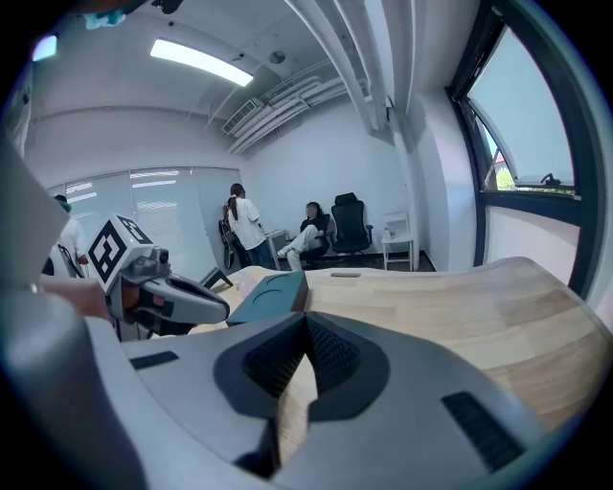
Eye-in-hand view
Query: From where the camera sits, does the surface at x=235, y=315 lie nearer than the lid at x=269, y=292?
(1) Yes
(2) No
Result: 1
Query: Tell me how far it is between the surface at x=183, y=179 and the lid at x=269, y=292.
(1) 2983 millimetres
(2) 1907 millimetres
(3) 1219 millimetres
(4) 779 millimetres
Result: 1
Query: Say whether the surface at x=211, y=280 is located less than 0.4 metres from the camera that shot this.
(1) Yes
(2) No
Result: 2
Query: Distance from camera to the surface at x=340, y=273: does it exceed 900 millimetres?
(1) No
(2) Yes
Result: 1
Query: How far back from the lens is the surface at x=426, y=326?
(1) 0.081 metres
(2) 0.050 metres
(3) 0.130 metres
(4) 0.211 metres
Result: 4
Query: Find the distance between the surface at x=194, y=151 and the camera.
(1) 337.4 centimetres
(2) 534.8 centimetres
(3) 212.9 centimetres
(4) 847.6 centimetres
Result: 3
